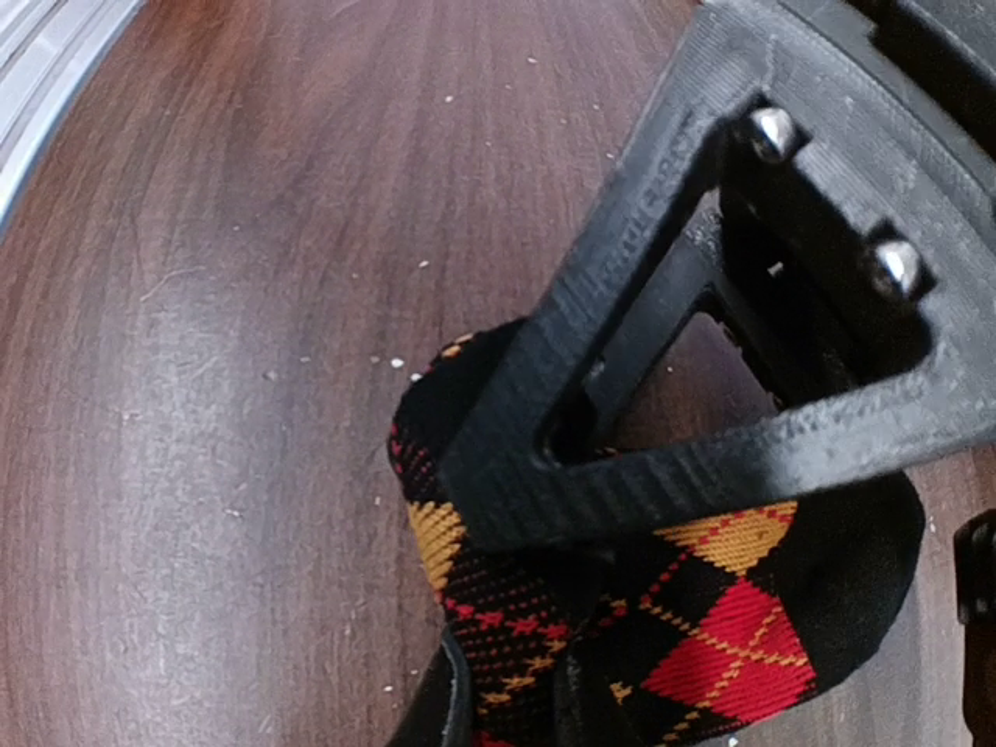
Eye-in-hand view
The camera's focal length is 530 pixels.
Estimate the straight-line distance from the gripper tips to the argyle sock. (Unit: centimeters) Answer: It measures 5.5 centimetres.
